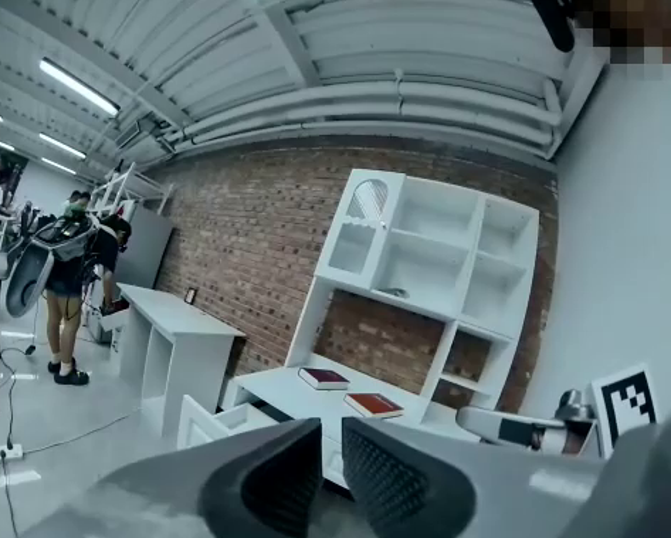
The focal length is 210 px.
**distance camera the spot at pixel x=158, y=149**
approx. 2.42 m

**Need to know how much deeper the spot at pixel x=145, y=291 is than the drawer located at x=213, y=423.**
approx. 1.08 m

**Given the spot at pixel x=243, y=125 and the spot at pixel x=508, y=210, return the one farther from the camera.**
the spot at pixel x=243, y=125

